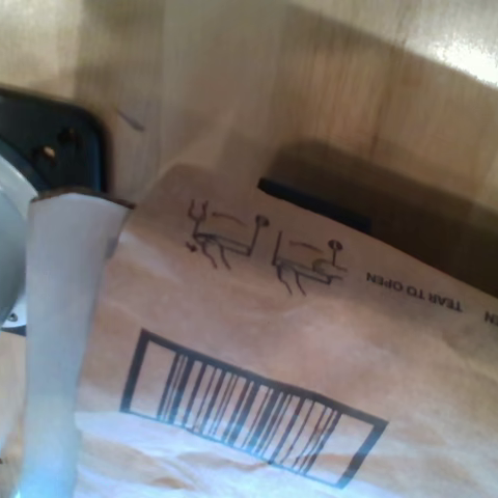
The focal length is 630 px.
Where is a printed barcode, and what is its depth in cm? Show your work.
Pixel: (285, 424)
Endpoints: (130, 369), (365, 456)
Apparent size = √((365 − 130)² + (456 − 369)²) = 251 px
Real size ≈ 7.5 cm
Depth = focal length × real size ÷ apparent size = 630 × 7.5 ÷ 251 = 18.8 cm
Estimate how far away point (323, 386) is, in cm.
18.0
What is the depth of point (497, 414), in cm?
17.6
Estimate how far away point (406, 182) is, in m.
0.249
